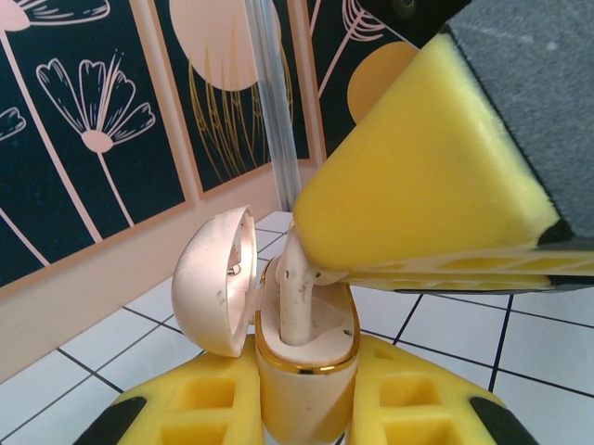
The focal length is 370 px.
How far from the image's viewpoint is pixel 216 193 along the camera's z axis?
27.79 inches

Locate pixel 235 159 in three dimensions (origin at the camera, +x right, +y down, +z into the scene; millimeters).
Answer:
(-120, -130, 737)

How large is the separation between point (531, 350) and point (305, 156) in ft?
1.888

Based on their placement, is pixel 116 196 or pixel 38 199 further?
pixel 116 196

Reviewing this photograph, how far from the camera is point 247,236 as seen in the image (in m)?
0.106

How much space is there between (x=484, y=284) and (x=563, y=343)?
0.378 m

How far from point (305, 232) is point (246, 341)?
0.100 feet

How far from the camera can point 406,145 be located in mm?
56

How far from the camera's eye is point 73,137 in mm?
486

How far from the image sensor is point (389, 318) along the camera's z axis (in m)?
0.449

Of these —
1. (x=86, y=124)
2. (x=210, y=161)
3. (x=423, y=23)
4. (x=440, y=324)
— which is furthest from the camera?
(x=210, y=161)

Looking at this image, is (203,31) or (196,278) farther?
(203,31)

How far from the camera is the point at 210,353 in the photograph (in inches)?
2.99

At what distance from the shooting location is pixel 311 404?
0.070 metres

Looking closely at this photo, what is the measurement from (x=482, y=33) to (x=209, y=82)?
0.676 metres

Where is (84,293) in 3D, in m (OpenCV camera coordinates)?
(-0.299, 0.098, 0.518)

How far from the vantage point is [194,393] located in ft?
0.225

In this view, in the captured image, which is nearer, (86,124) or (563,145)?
(563,145)

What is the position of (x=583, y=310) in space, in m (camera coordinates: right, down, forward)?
(0.325, 0.097, 0.410)

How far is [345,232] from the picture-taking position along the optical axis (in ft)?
0.206

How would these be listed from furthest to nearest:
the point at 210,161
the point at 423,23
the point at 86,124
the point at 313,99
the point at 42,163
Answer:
the point at 313,99 → the point at 210,161 → the point at 86,124 → the point at 42,163 → the point at 423,23

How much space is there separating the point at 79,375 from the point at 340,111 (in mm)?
614

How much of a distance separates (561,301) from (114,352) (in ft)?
1.807
